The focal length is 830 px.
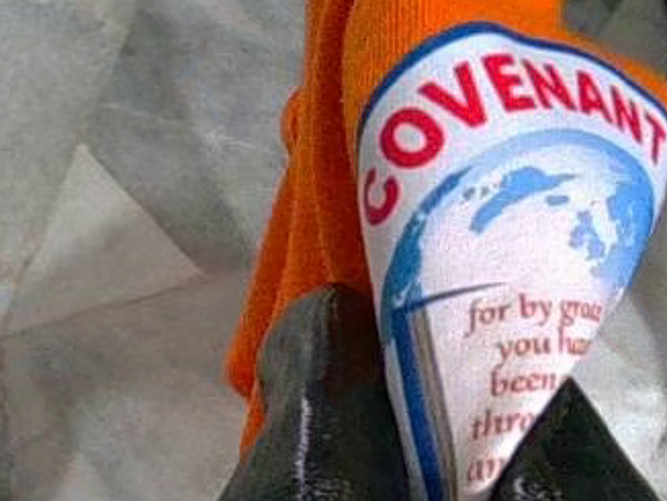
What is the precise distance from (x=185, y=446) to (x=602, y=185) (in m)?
0.641

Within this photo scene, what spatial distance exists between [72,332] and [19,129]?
205 millimetres

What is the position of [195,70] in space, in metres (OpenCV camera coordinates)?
(-0.134, -0.173, 0.821)

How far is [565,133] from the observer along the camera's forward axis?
0.069m

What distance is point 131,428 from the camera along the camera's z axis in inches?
26.38

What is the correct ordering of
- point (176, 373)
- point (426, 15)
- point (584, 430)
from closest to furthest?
point (584, 430), point (426, 15), point (176, 373)

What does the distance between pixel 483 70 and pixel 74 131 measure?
0.754 m

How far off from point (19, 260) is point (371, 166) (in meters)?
0.701

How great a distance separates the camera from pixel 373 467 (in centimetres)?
6.2

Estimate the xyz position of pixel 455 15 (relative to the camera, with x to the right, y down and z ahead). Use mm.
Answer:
(12, -23, 83)

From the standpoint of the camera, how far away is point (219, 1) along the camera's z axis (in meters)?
0.858

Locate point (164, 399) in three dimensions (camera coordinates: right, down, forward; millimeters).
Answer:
(-140, 124, 684)

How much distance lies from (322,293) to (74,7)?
82.7 centimetres

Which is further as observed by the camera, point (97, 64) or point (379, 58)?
point (97, 64)

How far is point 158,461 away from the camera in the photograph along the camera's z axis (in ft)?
2.170

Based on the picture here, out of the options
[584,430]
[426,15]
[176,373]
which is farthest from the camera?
[176,373]

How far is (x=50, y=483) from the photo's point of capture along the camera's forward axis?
643 millimetres

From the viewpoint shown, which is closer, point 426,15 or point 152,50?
point 426,15

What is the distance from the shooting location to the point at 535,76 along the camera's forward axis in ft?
0.236

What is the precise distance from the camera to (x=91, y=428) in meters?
0.666

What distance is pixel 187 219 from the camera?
2.479 ft

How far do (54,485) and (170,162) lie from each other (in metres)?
0.305

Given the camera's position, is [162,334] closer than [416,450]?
No
